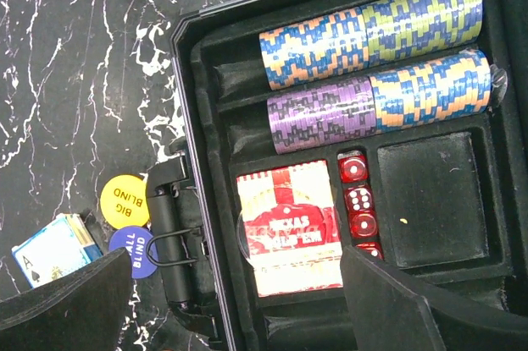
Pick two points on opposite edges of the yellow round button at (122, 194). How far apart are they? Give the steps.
True span ≈ 4.5 cm
Edges: (120, 175), (126, 226)
Span in pixels = √((126 - 120)² + (226 - 175)²) = 51 px
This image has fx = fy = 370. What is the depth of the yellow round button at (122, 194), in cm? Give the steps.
Depth = focal length · true span / span in pixels = 370 · 4.5 / 51 = 32.6 cm
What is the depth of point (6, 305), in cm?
8.7
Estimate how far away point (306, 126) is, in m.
0.241
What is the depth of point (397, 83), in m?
0.228
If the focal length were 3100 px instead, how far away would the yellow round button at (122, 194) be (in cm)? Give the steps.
Depth = focal length · true span / span in pixels = 3100 · 4.5 / 51 = 273.5 cm
